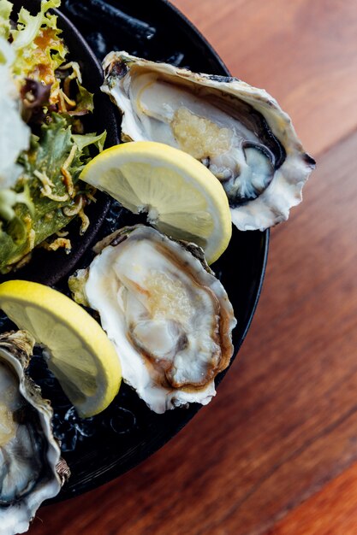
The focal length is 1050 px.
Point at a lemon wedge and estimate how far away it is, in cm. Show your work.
Pixel: (165, 192)
Edge pixels: (100, 153), (230, 230)
Span in the image = sqrt((230 - 100)^2 + (230 - 153)^2) = 151 px
Physical span ≈ 5.6 cm
Depth = focal length * physical span / span in the image = 1050 * 5.6 / 151 = 38.9 cm
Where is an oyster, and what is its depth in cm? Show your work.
Pixel: (215, 132)
Edge pixels: (107, 57), (300, 192)
Span in the image = sqrt((300 - 107)^2 + (192 - 57)^2) = 236 px
Physical span ≈ 9.4 cm
Depth = focal length * physical span / span in the image = 1050 * 9.4 / 236 = 41.8 cm
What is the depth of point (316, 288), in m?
0.469
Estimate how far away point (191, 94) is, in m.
0.421
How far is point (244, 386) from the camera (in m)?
0.465
